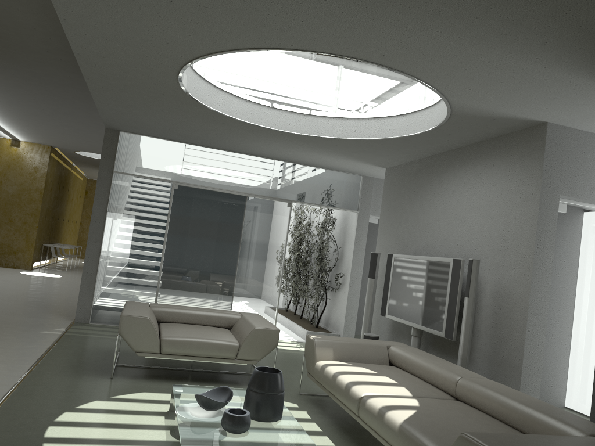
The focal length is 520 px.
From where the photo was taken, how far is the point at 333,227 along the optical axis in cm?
835

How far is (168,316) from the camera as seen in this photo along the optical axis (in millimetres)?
5382

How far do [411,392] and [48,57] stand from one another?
570cm

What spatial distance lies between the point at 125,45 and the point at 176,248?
153 inches

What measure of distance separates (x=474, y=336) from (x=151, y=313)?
3142 millimetres

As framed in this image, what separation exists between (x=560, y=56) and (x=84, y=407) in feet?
13.0

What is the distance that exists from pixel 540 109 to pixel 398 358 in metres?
2.41

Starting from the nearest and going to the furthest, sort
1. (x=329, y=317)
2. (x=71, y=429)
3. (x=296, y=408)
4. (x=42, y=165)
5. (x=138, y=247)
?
(x=71, y=429) → (x=296, y=408) → (x=138, y=247) → (x=329, y=317) → (x=42, y=165)

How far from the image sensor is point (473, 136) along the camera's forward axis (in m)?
5.12

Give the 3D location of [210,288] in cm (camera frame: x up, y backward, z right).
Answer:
(-95, -747, -126)

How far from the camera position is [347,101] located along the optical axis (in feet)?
17.9

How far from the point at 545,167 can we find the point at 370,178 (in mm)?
3995

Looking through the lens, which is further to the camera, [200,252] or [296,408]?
[200,252]

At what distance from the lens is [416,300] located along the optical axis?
18.3 ft

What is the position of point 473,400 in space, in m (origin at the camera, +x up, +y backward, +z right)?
(-1.22, -3.52, 1.20)

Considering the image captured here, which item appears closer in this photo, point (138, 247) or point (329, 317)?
point (138, 247)

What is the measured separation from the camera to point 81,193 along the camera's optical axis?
20053 mm

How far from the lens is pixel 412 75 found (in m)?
3.75

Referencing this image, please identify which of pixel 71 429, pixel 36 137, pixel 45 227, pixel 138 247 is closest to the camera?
pixel 71 429

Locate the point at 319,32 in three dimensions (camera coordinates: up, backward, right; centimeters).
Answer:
(120, -324, 14)

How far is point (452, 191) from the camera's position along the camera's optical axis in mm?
5634

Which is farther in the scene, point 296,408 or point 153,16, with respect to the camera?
point 296,408

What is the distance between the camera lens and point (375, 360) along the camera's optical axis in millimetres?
4706
